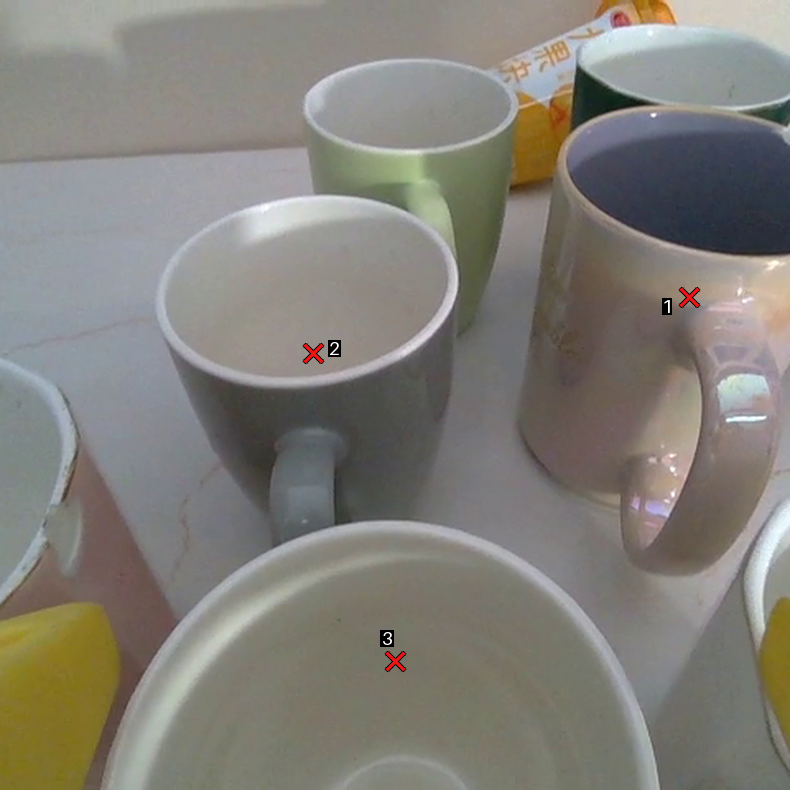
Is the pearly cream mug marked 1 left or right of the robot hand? right
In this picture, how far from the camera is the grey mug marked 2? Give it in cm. approx. 22 cm
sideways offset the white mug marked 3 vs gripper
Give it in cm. 1 cm left
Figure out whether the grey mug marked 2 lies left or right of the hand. left
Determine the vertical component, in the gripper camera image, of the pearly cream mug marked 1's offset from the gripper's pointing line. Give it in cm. 2 cm up
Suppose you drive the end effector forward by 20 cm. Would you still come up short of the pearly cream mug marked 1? no
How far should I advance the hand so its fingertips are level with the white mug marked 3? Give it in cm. approx. 3 cm
